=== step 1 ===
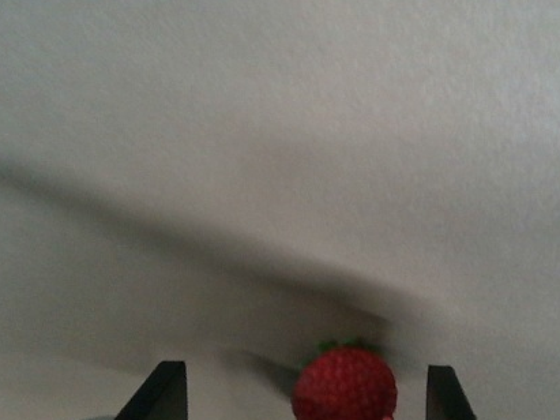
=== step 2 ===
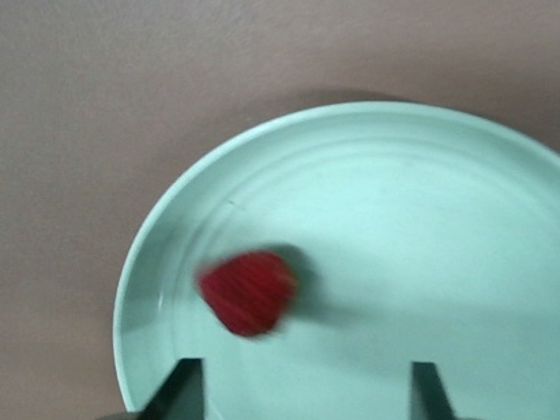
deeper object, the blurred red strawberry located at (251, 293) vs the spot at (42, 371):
the spot at (42, 371)
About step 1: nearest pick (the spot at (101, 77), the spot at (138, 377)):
the spot at (101, 77)
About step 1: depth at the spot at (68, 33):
15 cm
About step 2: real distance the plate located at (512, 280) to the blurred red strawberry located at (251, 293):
9 cm
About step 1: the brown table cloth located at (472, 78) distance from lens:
14 cm
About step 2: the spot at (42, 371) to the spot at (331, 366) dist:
14 cm
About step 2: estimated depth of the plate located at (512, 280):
18 cm
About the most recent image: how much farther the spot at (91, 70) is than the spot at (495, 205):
3 cm
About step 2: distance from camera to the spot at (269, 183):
19 cm
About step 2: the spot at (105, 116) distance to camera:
21 cm
